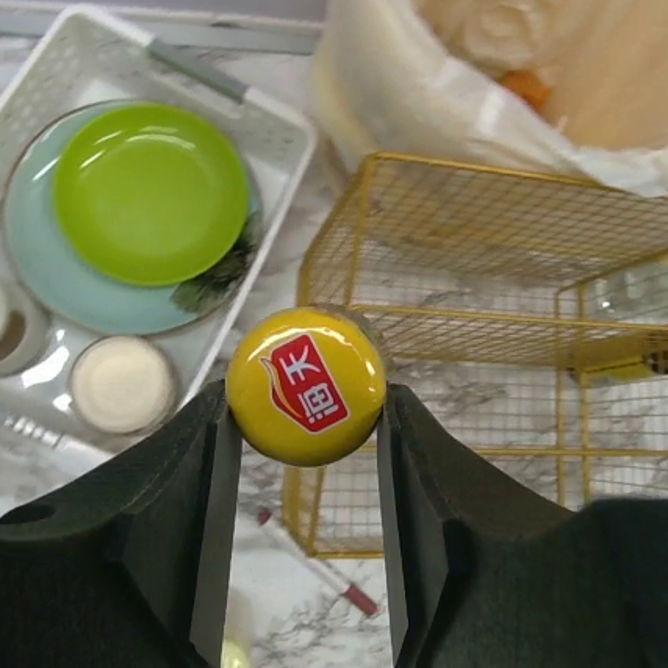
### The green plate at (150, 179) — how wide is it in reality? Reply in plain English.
My estimate is 0.150 m.

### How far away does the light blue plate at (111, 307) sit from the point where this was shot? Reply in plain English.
The depth is 0.482 m.

